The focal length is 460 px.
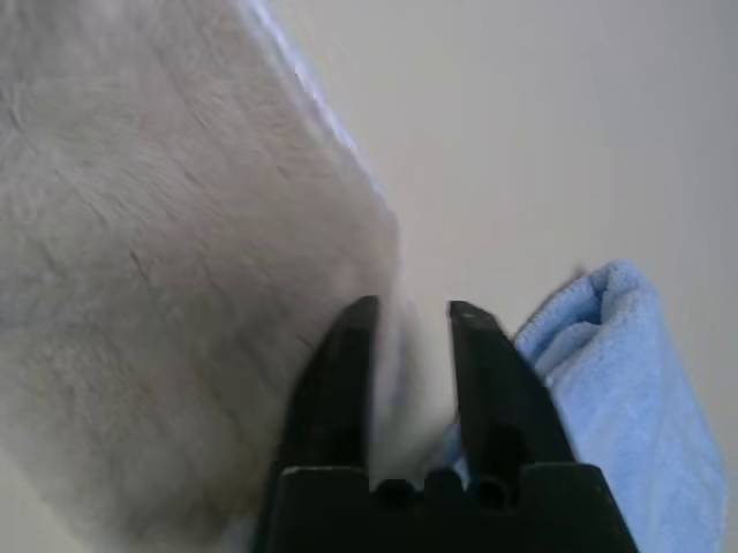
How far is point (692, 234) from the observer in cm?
36.7

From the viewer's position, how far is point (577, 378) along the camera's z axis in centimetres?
17.3

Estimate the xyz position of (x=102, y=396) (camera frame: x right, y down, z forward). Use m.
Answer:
(-0.065, 0.030, 0.113)

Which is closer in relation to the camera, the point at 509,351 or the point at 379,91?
the point at 509,351

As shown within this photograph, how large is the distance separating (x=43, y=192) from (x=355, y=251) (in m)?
0.094

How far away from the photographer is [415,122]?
192 mm

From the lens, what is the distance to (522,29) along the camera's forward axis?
25.3cm

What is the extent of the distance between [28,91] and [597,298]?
0.251 m

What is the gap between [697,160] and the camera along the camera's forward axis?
1.305 feet

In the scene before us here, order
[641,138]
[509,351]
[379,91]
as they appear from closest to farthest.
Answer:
[509,351] → [379,91] → [641,138]

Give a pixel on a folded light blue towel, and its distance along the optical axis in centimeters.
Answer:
(624, 380), 18.9 centimeters

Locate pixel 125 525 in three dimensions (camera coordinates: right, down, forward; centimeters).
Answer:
(-5.9, 6.2, 11.3)

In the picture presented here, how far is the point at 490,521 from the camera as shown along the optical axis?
0.061 metres

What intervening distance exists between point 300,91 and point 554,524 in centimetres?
14.7

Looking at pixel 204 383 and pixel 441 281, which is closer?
pixel 204 383

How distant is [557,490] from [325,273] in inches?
4.11

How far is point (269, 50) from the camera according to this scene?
15.3cm

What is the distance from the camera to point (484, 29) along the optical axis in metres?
0.231
